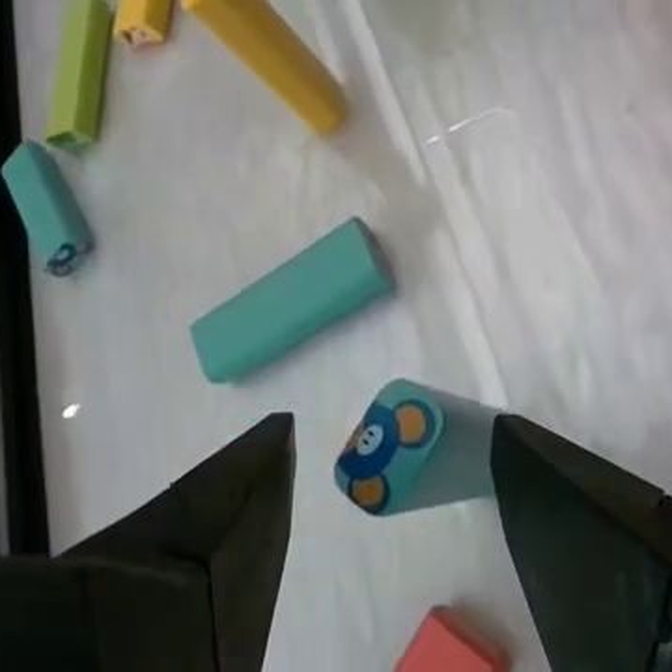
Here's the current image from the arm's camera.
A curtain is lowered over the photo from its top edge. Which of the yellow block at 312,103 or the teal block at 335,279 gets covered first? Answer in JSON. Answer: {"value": "the yellow block"}
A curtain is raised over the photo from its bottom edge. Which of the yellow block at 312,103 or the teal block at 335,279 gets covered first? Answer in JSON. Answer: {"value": "the teal block"}
